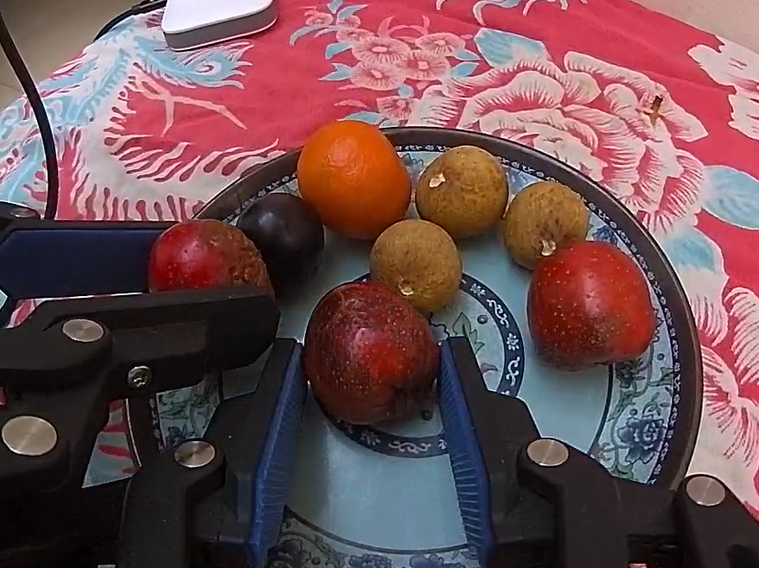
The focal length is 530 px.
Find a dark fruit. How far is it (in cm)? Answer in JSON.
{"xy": [284, 226], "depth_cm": 13.4}
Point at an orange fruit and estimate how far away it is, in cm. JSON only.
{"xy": [352, 172], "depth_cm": 14.0}
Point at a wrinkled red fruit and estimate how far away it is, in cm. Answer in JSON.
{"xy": [371, 351], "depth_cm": 10.5}
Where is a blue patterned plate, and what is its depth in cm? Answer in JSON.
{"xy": [371, 558], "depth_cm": 10.1}
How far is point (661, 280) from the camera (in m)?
0.131
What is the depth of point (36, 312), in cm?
7.7
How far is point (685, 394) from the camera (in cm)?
10.9
